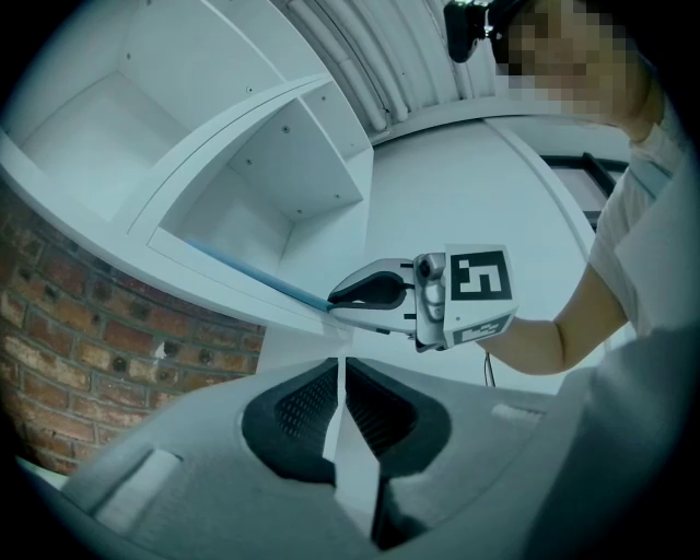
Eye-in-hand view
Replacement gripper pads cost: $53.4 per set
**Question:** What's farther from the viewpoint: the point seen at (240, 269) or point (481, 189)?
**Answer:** Point (481, 189)

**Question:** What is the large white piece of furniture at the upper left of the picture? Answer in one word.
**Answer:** Shelf

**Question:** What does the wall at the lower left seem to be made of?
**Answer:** Reddish-brown bricks

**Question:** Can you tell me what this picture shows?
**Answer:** A fisheye view shows a person using a hand-held gripper with a black-and-white marker on it to hold a thin blue item at a white shelf, with another gripper's jaws in the foreground.

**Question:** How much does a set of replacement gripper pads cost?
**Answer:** A set of replacement gripper pads costs $53.4.

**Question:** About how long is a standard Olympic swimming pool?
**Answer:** A standard Olympic swimming pool is 50 metres long.

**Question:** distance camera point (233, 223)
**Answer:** 33.1 cm

